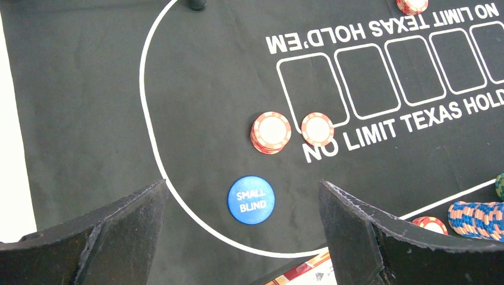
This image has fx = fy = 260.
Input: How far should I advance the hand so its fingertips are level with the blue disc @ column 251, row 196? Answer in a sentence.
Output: Ignoring sideways offset, the blue disc @ column 251, row 196 is ahead of the fingertips along the approach axis by 54 millimetres.
